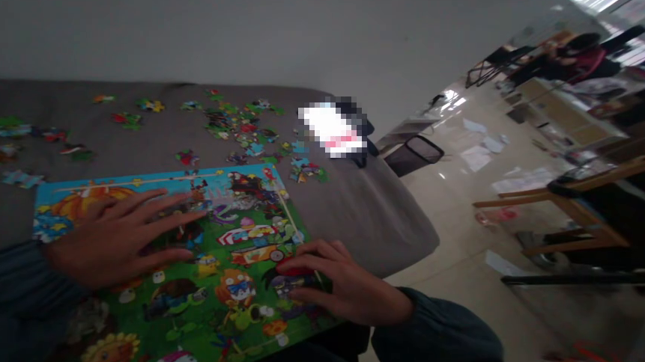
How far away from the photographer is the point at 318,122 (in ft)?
1.659

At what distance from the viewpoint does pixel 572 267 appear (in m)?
1.897

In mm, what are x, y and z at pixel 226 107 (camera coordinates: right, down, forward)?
(-177, -183, 420)

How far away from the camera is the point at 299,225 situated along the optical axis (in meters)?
0.347

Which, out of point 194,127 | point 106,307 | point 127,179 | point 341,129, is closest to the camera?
point 106,307

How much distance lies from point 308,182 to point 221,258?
0.205 metres

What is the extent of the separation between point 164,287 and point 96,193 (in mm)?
170

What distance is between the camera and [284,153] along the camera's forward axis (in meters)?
0.418

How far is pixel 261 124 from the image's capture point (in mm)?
433

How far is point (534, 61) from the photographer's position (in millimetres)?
4310

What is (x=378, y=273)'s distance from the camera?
0.359 meters

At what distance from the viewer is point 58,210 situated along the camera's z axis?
22.1 cm

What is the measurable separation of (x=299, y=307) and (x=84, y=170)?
0.347 meters

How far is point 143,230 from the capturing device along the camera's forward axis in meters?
0.208

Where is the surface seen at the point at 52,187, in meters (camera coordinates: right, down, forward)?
(-0.318, 0.010, 0.232)

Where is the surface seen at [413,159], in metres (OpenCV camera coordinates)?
(0.484, -0.160, 1.427)

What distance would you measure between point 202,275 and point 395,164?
1389 millimetres

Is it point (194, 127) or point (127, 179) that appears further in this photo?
point (194, 127)

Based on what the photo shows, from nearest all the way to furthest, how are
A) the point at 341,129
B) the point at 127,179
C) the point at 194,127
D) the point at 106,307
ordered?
1. the point at 106,307
2. the point at 127,179
3. the point at 194,127
4. the point at 341,129

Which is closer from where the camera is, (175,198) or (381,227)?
(175,198)

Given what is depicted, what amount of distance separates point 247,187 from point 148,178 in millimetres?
136

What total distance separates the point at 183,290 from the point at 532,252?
6.938ft
